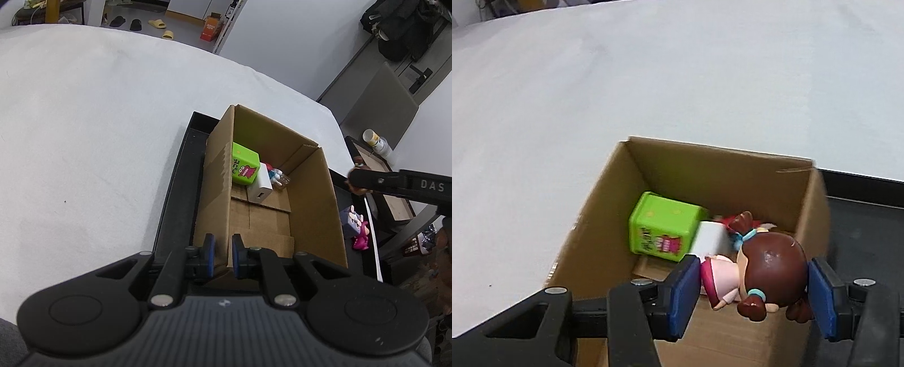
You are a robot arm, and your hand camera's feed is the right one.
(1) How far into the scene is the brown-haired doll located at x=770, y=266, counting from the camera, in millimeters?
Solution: ~121 mm.
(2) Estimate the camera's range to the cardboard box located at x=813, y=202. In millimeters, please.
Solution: ~229 mm.
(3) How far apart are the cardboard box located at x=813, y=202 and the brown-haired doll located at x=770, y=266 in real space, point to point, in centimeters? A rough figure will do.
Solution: ~12 cm.
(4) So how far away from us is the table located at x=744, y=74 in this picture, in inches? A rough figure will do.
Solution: ~19 in.
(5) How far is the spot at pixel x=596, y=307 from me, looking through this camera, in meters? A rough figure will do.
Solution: ~0.10 m.
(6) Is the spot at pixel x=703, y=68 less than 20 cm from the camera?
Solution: No.
